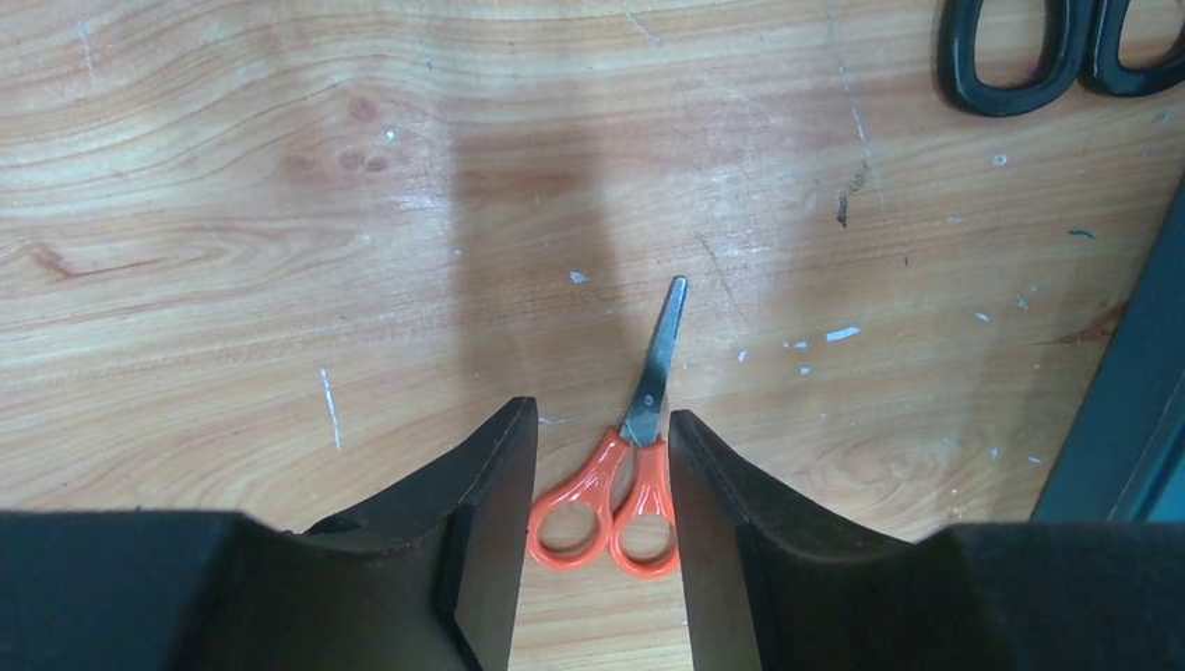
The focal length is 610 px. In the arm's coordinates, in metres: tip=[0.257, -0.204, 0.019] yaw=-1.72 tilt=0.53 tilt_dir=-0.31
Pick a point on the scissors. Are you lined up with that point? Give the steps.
Scissors: pixel (635, 439)
Where the gripper would land: (597, 401)
Gap right in the picture ~ 0.010 m
Gap up in the picture ~ -0.011 m
Picture right, in the arm's axes = (cos(yaw), sin(yaw)) = (cos(-1.72), sin(-1.72)) = (-0.149, -0.989)
Picture up, in the arm's axes = (-sin(yaw), cos(yaw)) = (0.989, -0.149)
Move = gap right * picture right + gap up * picture up = 0.010 * (-0.149, -0.989) + (-0.011) * (0.989, -0.149) = (-0.012, -0.008) m
Target = tip + move = (0.257, -0.204) + (-0.012, -0.008) = (0.245, -0.212) m
Length of the move = sqrt((-0.012)**2 + (-0.008)**2) = 0.014 m
Lined up (within 0.02 m)? 0.014 < 0.02, so yes
